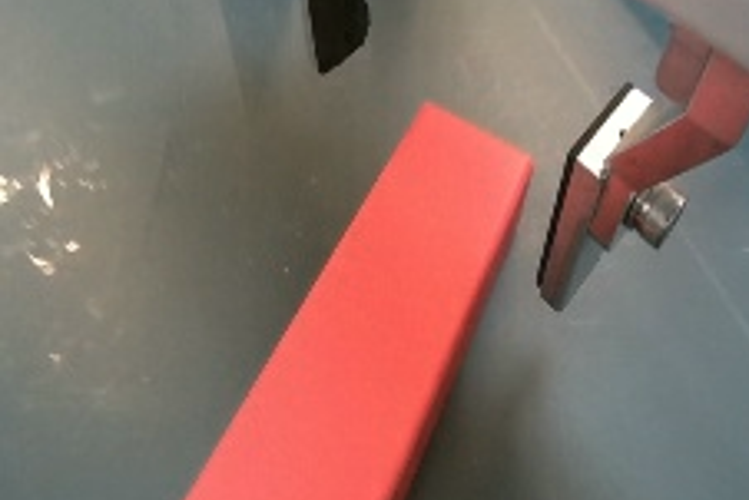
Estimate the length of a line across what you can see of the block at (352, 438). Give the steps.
Real size ≈ 4.1 cm
Endpoints: (258, 382), (412, 474)
Size in pixels = √((412 − 258)² + (474 − 382)²) = 179 px
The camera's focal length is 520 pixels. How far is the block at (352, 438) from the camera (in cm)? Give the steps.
Distance = focal length × real size ÷ size in pixels = 520 × 4.1 ÷ 179 = 11.9 cm
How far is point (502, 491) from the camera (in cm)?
14.1
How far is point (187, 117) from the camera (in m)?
0.201
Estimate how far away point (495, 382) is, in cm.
15.6
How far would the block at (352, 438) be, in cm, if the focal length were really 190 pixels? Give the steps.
Distance = focal length × real size ÷ size in pixels = 190 × 4.1 ÷ 179 = 4.4 cm
